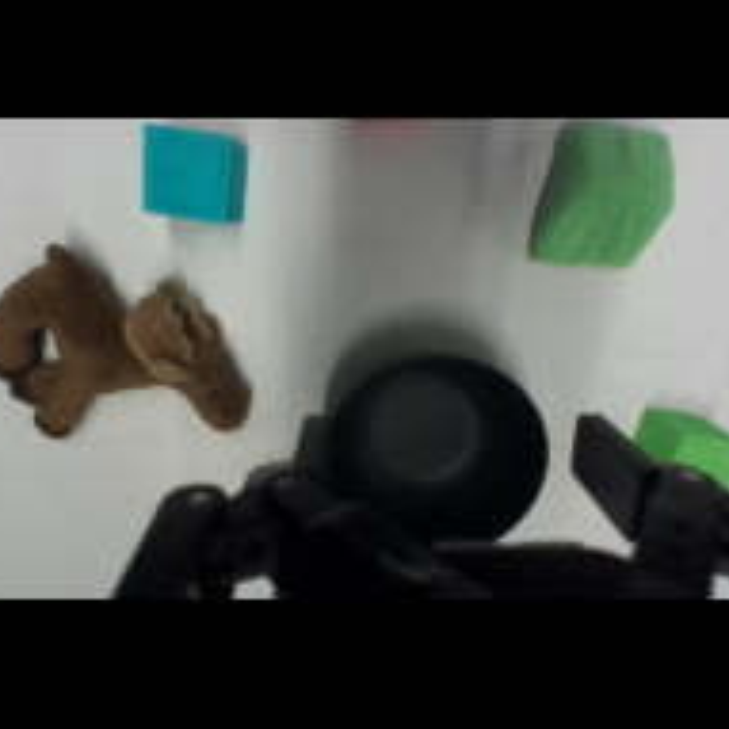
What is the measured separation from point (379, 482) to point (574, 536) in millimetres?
204

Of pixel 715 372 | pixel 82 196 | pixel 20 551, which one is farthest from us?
pixel 20 551

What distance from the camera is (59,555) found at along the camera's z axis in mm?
454

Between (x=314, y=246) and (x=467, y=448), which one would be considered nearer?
(x=314, y=246)

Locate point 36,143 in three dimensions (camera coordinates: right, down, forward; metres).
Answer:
(-0.244, -0.165, 0.347)

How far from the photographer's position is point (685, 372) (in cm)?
39.8

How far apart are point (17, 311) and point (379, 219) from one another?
10.74 inches

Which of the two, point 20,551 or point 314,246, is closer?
point 314,246

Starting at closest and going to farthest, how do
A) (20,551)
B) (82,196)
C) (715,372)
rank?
(82,196) < (715,372) < (20,551)

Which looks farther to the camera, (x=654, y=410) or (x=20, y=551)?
(x=20, y=551)

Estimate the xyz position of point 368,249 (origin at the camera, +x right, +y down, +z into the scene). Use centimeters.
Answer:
(0.3, -9.2, 36.9)

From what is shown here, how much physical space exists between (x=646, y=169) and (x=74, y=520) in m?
0.56

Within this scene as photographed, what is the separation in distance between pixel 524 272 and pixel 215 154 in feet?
0.81

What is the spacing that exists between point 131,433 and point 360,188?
0.953 ft

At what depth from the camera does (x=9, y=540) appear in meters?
0.45

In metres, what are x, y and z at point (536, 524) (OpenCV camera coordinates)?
(0.166, 0.156, 0.445)

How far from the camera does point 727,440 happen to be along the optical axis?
1.169ft

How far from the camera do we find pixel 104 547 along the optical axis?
1.481ft

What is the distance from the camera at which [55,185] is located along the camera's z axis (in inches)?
13.99

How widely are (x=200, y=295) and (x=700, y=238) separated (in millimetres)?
406

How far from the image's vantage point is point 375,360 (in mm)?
395

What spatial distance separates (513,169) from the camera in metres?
0.35

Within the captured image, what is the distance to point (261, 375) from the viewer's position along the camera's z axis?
40.0cm
